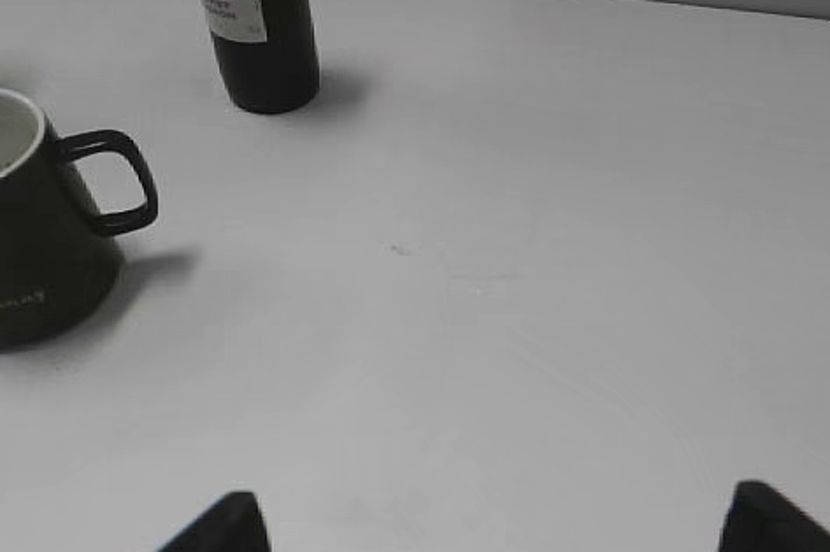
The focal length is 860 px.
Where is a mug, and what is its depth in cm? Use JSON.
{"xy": [18, 218], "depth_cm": 36.0}
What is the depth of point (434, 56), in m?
0.572
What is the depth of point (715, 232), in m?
0.469
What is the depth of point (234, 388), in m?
0.396
